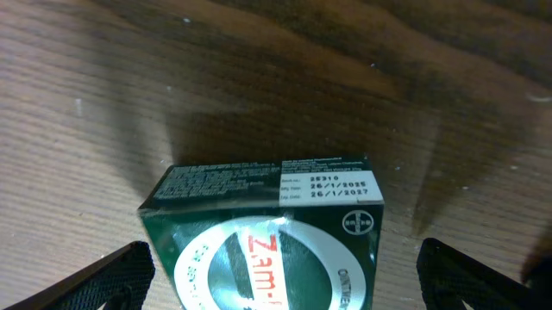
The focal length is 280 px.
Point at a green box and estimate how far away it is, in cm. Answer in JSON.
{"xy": [263, 228], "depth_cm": 7.1}
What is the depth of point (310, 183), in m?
0.075
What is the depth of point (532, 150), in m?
0.083
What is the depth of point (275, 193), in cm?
7.3
